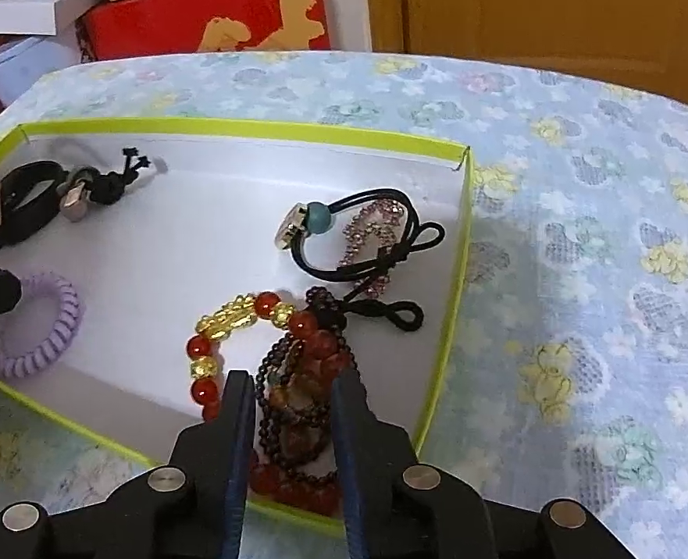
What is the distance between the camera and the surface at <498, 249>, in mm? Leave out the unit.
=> 196
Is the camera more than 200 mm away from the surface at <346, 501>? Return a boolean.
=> False
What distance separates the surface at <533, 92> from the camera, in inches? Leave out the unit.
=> 10.8
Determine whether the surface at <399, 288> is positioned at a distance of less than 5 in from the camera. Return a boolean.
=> False
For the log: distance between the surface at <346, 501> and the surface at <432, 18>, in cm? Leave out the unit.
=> 92.7
